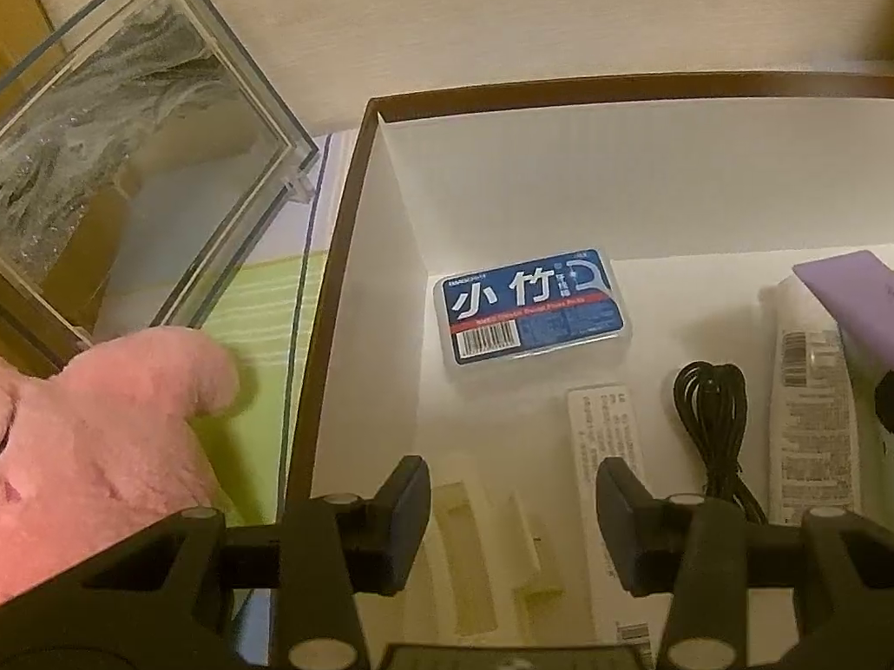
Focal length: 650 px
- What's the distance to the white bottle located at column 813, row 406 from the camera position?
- The camera is 26.3 centimeters from the white bottle located at column 813, row 406.
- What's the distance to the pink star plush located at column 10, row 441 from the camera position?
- The camera is 15.3 centimeters from the pink star plush located at column 10, row 441.
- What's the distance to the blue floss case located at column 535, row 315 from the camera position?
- The camera is 28.5 centimeters from the blue floss case located at column 535, row 315.
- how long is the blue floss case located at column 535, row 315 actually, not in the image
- It's about 7.6 centimeters long.
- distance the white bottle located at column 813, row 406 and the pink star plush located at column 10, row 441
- Roughly 30.9 centimeters.
